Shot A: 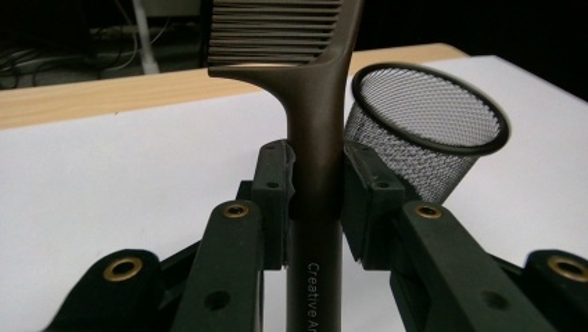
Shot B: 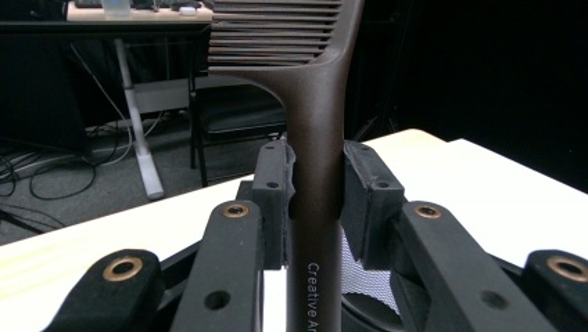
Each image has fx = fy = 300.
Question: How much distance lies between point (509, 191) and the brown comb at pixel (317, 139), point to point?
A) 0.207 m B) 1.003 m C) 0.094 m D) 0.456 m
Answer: D

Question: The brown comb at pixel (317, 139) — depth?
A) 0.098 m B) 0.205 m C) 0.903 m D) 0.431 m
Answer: A

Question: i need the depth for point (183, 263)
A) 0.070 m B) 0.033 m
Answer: A

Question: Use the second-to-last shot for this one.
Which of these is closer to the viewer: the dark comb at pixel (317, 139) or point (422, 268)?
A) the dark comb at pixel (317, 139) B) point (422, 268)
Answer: B

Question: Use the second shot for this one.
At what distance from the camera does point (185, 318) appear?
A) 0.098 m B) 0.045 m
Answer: B

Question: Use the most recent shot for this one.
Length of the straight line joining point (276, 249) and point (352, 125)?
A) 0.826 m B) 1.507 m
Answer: B

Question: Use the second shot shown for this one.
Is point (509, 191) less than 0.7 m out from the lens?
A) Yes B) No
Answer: A

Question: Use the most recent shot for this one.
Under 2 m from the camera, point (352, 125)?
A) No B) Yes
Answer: B

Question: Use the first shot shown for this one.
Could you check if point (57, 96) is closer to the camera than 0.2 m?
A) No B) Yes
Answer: A

